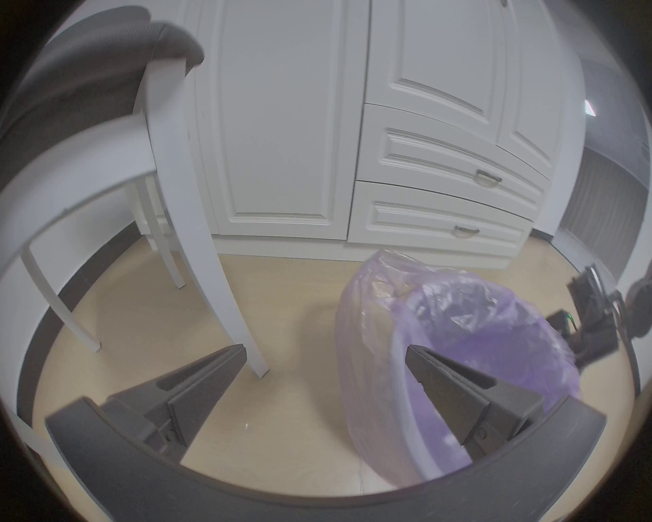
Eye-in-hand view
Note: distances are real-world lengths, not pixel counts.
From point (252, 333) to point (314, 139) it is 45.9 centimeters.
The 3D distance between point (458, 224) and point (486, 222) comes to 12.5 centimeters.
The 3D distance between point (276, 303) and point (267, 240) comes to 20.9 centimeters.
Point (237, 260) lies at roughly 54.9 centimeters from the camera.
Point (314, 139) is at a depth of 35.3 centimeters.
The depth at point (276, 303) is 42.8 centimeters.
